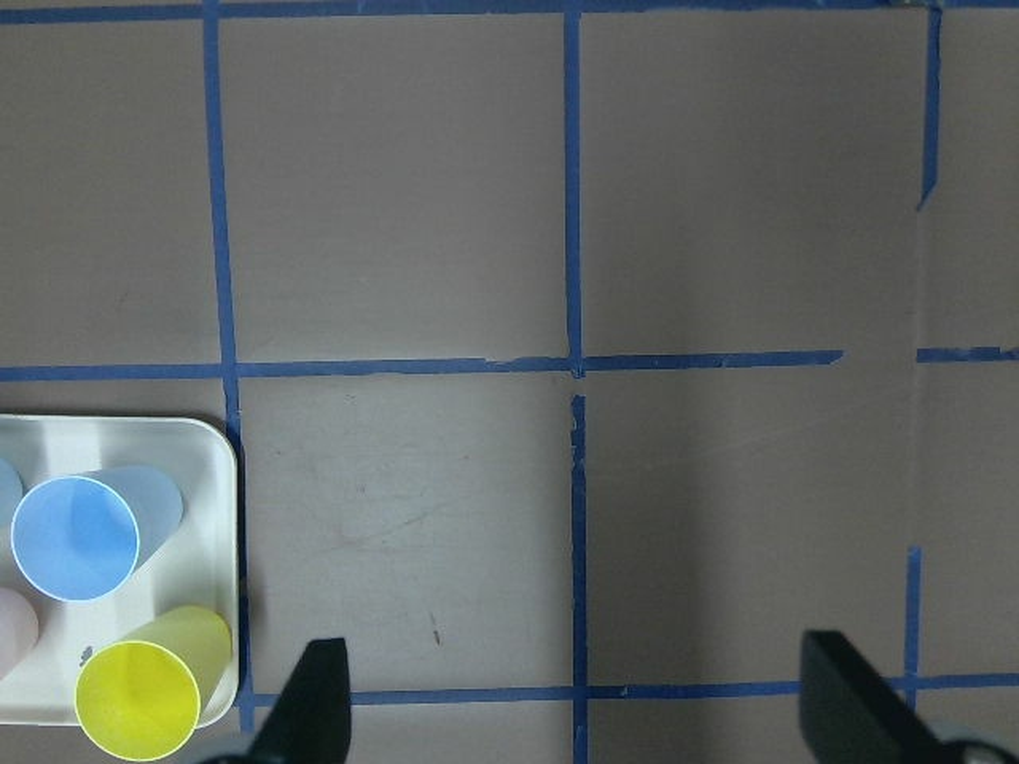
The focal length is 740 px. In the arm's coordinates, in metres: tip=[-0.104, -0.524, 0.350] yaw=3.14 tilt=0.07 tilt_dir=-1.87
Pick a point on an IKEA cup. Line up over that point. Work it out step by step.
IKEA cup: at (86, 529)
Going straight down, the gripper lands at: (526, 442)
Offset right in the picture ≈ -0.289 m
Offset up in the picture ≈ -0.046 m
Picture right, in the arm's axes = (cos(yaw), sin(yaw)) = (cos(3.14), sin(3.14)) = (-1.000, 0.002)
Picture up, in the arm's axes = (-sin(yaw), cos(yaw)) = (-0.002, -1.000)
Move = offset right × picture right + offset up × picture up = -0.289 × (-1.000, 0.002) + (-0.046) × (-0.002, -1.000) = (0.289, 0.045) m
Target = tip + move = (-0.104, -0.524) + (0.289, 0.045) = (0.185, -0.479) m
Distance to move = √(0.289² + 0.045²) = 0.292 m
Lined up already (within 0.02 m)? 0.292 ≥ 0.02, so no
